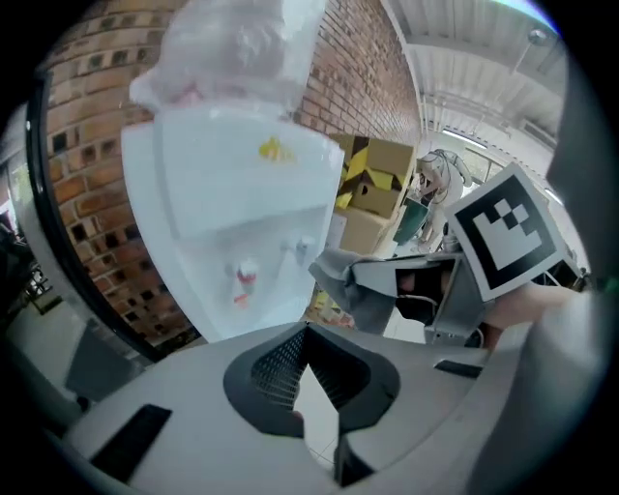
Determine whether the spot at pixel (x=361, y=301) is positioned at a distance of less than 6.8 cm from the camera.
Nope

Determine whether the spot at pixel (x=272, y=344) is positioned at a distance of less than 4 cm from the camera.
Nope

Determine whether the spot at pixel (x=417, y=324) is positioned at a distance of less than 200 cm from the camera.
Yep

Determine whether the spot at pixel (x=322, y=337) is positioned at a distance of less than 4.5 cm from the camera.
Nope

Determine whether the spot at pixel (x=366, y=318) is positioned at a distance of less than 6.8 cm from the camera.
Nope

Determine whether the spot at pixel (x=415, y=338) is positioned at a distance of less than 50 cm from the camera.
Nope

